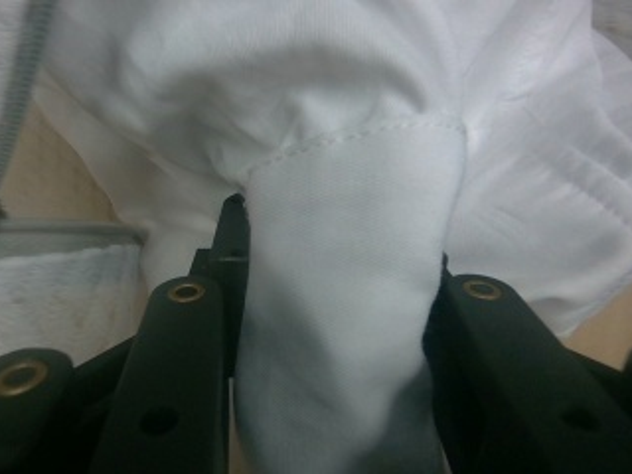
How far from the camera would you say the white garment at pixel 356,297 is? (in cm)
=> 7.2 centimetres
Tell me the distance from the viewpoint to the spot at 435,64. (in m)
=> 0.075 metres
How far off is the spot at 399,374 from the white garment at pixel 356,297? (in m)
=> 0.015 metres
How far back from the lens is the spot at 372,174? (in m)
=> 0.072 metres
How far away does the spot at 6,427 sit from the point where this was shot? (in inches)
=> 1.8 inches
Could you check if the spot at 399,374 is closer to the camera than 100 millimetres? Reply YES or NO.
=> YES
